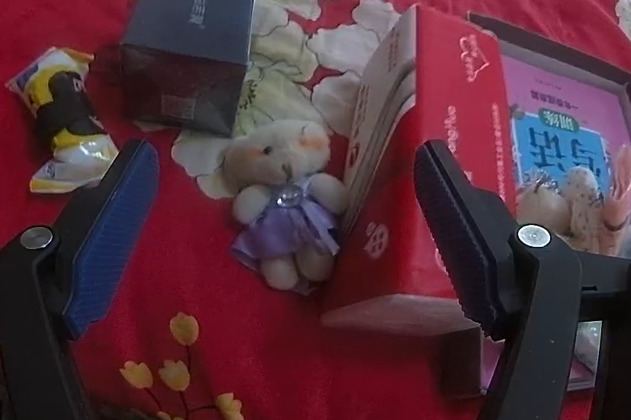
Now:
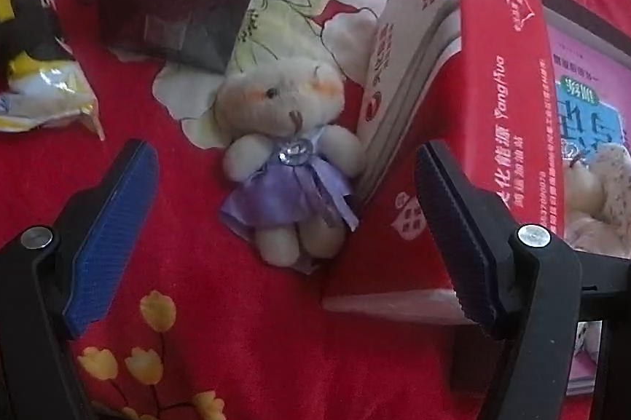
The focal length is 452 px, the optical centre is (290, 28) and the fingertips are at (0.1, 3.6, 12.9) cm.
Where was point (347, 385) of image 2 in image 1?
[344, 390]
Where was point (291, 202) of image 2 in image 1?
[287, 237]
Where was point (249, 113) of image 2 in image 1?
[250, 167]
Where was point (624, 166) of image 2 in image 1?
[585, 186]
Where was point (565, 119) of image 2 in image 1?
[542, 148]
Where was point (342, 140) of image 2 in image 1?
[328, 185]
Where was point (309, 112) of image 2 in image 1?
[298, 164]
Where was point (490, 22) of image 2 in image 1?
[443, 78]
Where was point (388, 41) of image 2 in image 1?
[365, 99]
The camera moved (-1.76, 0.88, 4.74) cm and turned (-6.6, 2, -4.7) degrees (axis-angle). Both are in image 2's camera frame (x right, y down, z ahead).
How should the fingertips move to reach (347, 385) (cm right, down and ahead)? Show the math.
In image 1: (344, 390)
Lens distortion: too large to triangulate
Depth by eye: about 15.2 cm
Right of the camera: about 2.5 cm
Down from the camera: about 15.8 cm
From the fingertips = (right, down, depth) - fingertips = (2.5, 15.8, 15.2) - (0.1, 3.6, 12.9) = (2.4, 12.2, 2.3) cm
Is that point where the fingertips would close? no
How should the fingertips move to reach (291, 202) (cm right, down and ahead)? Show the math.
In image 1: (287, 237)
Lens distortion: large, but it mostly cancels out here
With the camera's turn undone = (287, 237) rotated by (6.6, -2, 4.7) degrees = (257, 176)
Parallax in x = 257 - 291 = -34 px
Pixels from centre = 257 - 290 = -33 px
Depth = (focal length * move right - pixels from centre * move ahead) / parallax = (452 * (-1.76) - (-33) * 4.74) / (-34) = (-795.52 - (-156.42)) / (-34) = -639.1 / (-34) = 18.8 cm
Right of the camera: about 0.1 cm
Down from the camera: about 7.7 cm
From the fingertips = (right, down, depth) - fingertips = (0.1, 7.7, 18.8) - (0.1, 3.6, 12.9) = (0.0, 4.1, 5.9) cm
Is that point where the fingertips would close? no
